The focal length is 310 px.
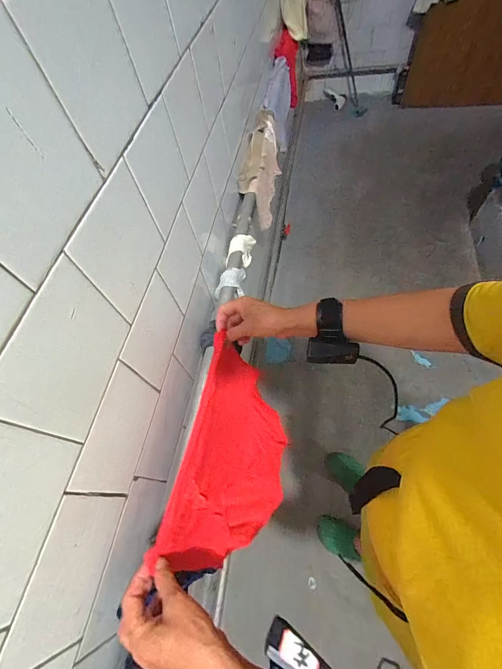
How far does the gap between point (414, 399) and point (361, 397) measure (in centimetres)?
23.7

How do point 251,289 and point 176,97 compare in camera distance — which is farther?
point 251,289

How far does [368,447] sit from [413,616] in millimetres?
1008

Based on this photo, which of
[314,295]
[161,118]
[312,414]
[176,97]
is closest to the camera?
[161,118]

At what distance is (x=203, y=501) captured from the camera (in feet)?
1.694

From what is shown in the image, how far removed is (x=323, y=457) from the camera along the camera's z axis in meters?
1.253

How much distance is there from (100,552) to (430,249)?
172.3 cm

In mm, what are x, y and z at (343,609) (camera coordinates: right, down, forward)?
(282, 846, 1056)

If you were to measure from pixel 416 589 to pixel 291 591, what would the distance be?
993 mm

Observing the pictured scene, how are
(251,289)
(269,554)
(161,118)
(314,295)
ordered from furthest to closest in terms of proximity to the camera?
(314,295), (251,289), (269,554), (161,118)

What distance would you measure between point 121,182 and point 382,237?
5.673ft

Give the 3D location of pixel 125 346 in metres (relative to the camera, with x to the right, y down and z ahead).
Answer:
(-0.169, 0.014, 0.412)

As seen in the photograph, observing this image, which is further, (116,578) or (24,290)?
(116,578)

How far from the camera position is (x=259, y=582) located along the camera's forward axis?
107.7 cm

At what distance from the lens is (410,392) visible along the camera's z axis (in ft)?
4.506

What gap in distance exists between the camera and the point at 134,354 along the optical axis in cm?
44.3

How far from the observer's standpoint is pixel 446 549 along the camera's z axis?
27.0 cm

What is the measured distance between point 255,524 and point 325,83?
2.545 m

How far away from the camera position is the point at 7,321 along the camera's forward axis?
24.9cm

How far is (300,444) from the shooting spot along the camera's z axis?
1.288 meters

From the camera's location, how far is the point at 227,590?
41.20 inches

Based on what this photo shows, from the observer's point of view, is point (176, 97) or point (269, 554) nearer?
point (176, 97)

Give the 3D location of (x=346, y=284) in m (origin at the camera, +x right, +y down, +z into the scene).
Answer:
(0.507, -0.279, 1.675)
